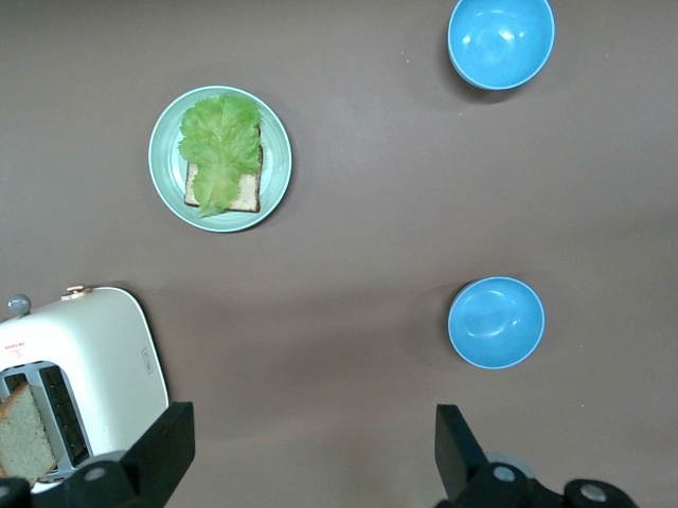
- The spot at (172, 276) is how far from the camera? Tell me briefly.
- I'd say 612mm.
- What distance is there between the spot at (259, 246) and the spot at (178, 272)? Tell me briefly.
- Just about 128mm.
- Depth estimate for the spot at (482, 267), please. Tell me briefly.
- That's 606mm.
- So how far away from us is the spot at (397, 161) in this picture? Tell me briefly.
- The camera is 585mm from the spot at (397, 161).
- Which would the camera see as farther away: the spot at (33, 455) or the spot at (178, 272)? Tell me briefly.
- The spot at (178, 272) is further away.
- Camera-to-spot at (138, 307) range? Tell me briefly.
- 602mm.
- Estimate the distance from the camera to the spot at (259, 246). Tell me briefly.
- About 605mm from the camera.
